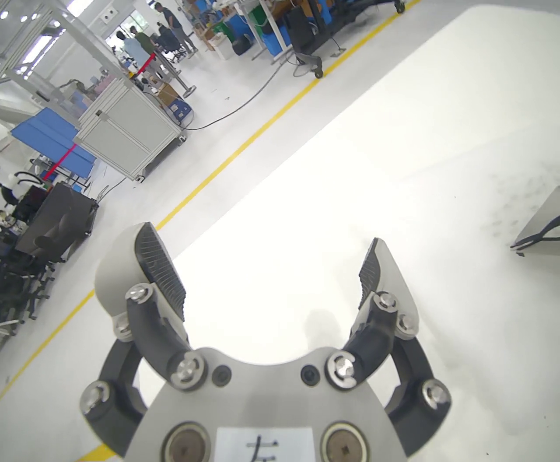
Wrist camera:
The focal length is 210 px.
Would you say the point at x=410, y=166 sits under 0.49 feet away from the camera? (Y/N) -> N
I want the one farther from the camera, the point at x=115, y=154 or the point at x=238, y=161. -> the point at x=115, y=154
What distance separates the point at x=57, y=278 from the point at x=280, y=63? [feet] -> 14.2 feet
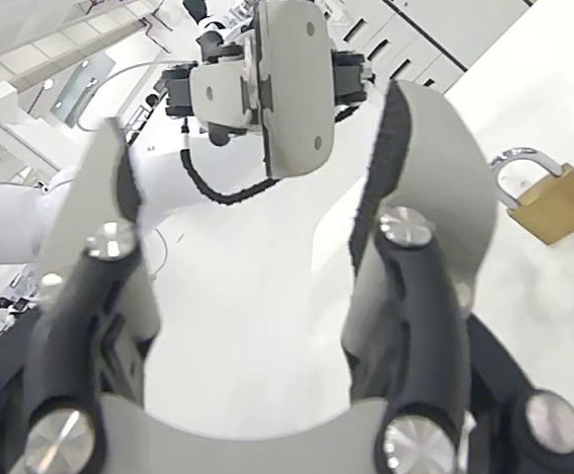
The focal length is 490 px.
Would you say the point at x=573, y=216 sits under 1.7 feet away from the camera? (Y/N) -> Y
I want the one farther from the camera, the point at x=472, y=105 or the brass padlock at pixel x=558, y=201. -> the point at x=472, y=105
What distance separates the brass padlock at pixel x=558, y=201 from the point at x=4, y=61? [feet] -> 19.5 feet
